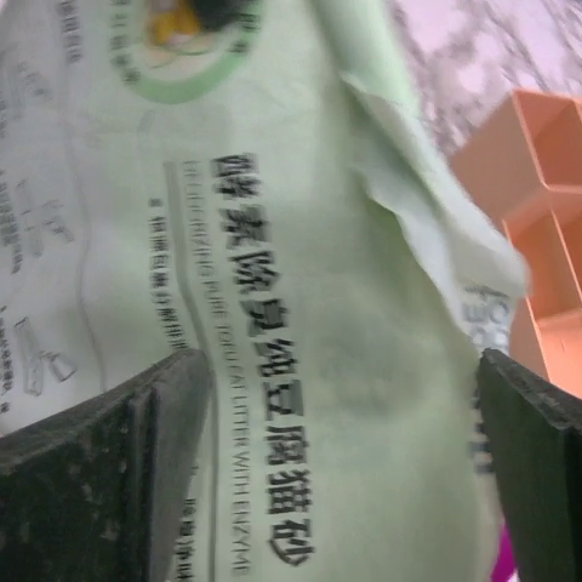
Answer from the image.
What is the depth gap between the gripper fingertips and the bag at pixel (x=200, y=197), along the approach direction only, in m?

0.023 metres

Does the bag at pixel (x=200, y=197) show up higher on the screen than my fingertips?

yes

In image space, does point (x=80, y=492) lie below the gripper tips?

yes

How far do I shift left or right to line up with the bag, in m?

left by 0.035 metres

